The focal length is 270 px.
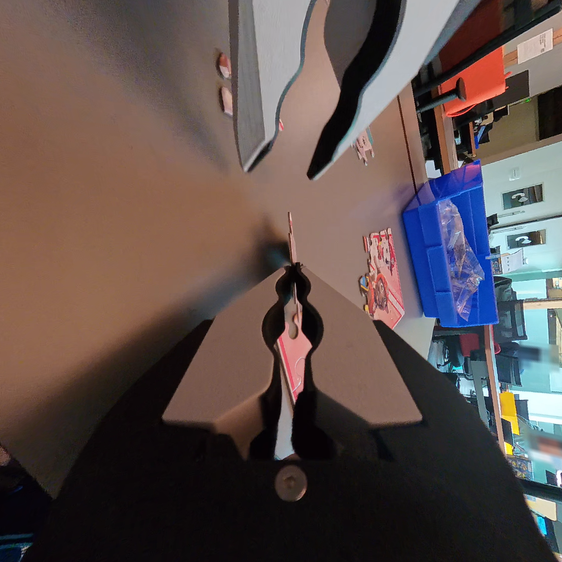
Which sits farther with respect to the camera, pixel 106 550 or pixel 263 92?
pixel 263 92

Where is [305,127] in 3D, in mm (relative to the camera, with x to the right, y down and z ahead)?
(20, -116, 214)

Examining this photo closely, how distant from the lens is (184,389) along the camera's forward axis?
2.78 inches

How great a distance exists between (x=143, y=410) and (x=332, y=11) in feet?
0.604

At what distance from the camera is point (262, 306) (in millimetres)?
101

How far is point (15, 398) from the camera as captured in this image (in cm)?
7.4

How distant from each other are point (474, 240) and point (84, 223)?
0.717 meters

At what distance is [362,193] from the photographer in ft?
0.967

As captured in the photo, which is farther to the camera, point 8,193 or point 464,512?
point 8,193

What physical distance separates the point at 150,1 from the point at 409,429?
18.4 centimetres

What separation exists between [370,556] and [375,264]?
284 mm

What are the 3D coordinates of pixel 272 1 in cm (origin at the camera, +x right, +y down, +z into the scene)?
(-0.2, -8.3, 8.6)

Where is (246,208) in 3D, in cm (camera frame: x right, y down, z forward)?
(-1.8, -3.9, 15.3)

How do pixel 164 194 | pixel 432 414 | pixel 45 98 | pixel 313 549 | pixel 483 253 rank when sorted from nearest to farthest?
pixel 313 549 → pixel 432 414 → pixel 45 98 → pixel 164 194 → pixel 483 253

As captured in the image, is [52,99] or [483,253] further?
[483,253]

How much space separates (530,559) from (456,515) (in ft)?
0.042

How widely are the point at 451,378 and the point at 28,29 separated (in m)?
3.320

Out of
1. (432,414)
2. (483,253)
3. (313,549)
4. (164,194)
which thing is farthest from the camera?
(483,253)

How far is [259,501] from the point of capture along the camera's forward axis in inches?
1.78

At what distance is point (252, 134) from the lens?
120 mm

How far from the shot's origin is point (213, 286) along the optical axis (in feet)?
0.422

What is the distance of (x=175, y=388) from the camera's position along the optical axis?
7.1 centimetres

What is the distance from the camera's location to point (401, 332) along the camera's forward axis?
34.8 cm
